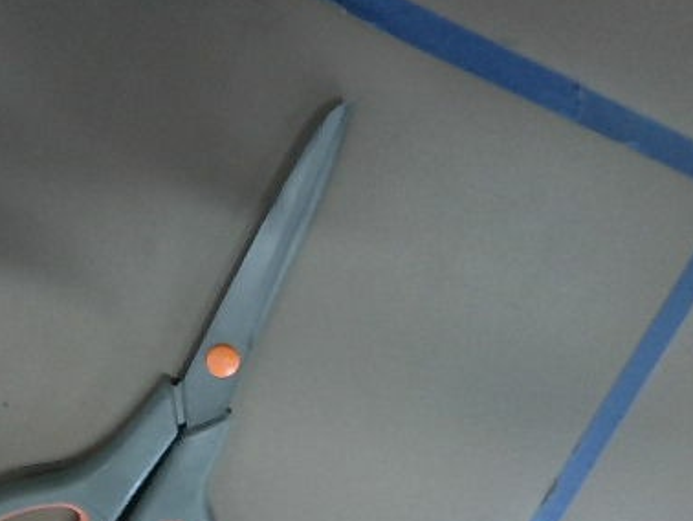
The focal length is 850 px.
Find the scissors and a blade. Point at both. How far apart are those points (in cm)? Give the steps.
Scissors: pixel (138, 487), depth ≈ 25.7 cm
Blade: pixel (253, 288), depth ≈ 24.5 cm
Offset in the image plane ≈ 7.0 cm
Depth offset = 25.7 - 24.5 = 1.2 cm
Straight-line distance = sqrt(offset in the image plane^2 + depth offset^2) = sqrt(7.0^2 + 1.2^2) = 7.1 cm
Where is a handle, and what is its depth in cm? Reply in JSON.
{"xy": [171, 503], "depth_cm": 26.0}
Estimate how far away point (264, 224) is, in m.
0.240
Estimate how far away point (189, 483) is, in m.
0.259
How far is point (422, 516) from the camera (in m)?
0.285
